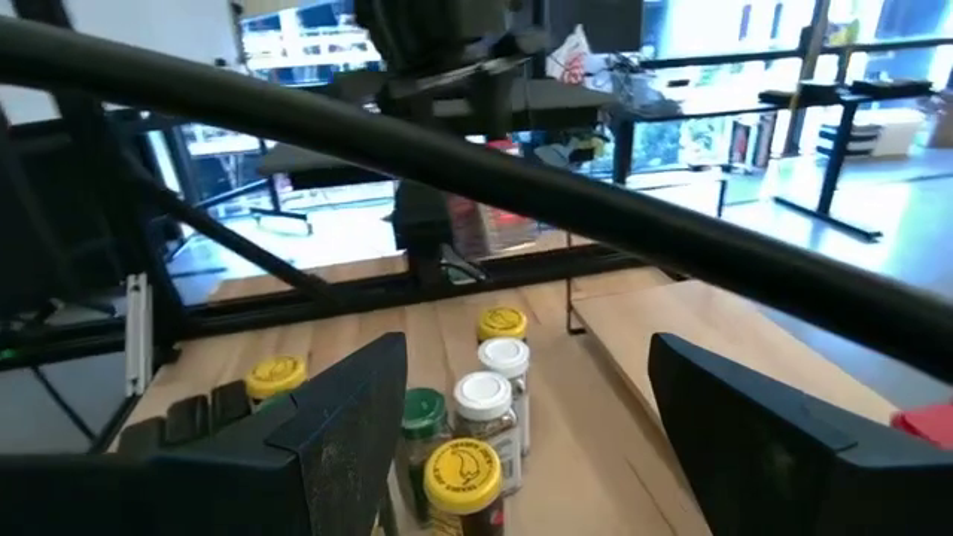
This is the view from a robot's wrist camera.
Advising a photographer using on-camera flash on two matching objects: which risks being overexposed, the yellow-lidded jar near <501, 319> or the lid near <462, 469>?
Answer:
The lid.
After rotating the image 180 degrees, would the white-lidded spice jar near <487, 423> be shown higher than the yellow-lidded jar near <501, 319>?
Answer:
Yes.
To get the lid near <462, 469> sharp after focusing on the yellow-lidded jar near <501, 319>, would the focus have to move farther out?
Answer:
No.
